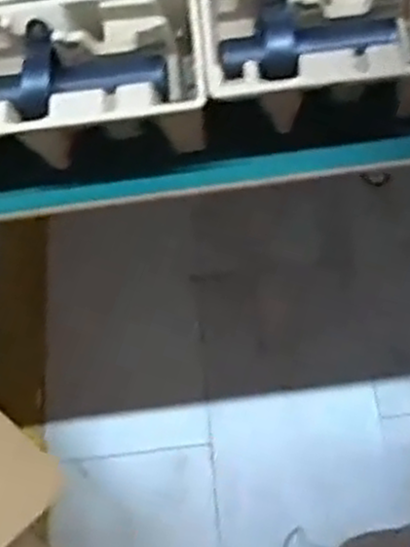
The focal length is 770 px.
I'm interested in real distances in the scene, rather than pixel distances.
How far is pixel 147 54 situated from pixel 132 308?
2.591 ft

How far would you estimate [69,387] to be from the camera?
1452 mm

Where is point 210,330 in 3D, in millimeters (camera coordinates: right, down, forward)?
(13, 101, 1503)

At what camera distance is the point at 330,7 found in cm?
72.7

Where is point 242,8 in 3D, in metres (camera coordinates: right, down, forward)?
(0.036, -0.262, 0.735)

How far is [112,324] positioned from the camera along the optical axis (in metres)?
1.463

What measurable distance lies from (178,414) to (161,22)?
900mm

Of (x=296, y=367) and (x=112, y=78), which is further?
(x=296, y=367)

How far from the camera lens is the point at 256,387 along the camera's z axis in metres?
1.521

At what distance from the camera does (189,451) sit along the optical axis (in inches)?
57.14

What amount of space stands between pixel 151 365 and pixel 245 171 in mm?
781

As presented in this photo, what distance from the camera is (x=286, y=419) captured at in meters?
1.442

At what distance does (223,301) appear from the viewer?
4.881 feet

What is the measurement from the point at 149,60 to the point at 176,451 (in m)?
0.882

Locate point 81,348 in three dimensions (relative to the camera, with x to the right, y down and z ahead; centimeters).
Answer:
(-22.0, 12.8, 145.1)

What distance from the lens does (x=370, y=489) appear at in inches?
55.31

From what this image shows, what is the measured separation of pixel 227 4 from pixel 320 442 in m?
0.909

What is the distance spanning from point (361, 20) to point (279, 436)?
0.894 m

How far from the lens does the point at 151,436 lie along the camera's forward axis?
1.454 m

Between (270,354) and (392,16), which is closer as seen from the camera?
(392,16)
